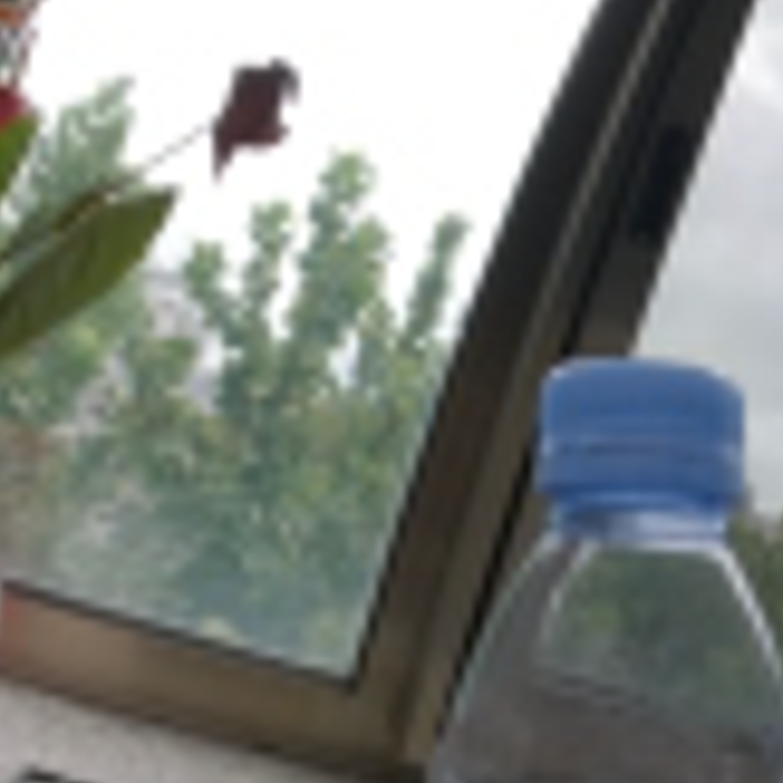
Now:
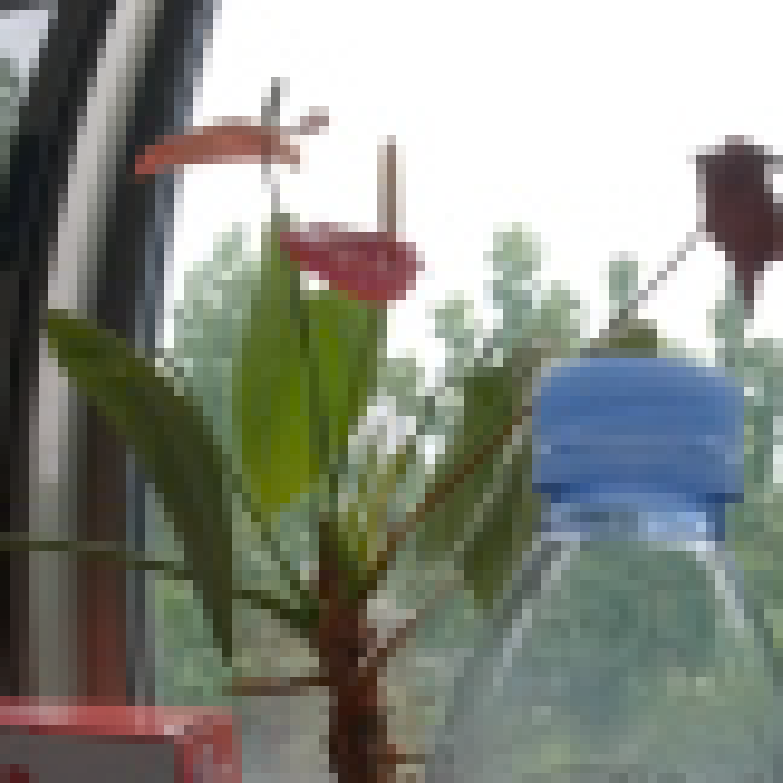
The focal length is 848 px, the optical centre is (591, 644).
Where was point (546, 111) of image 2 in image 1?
[290, 30]
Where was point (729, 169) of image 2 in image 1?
[260, 80]
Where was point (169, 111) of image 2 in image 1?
out of view
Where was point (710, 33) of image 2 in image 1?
out of view
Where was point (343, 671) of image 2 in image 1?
out of view
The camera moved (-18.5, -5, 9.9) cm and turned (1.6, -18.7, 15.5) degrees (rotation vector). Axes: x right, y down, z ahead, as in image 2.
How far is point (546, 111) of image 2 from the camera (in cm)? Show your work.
Same point in image 1: (290, 30)
Lens distortion: too large to triangulate
Estimated depth ≈ 62.5 cm
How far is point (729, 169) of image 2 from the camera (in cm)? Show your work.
Same point in image 1: (260, 80)
Lens distortion: too large to triangulate
Estimated depth ≈ 30.8 cm
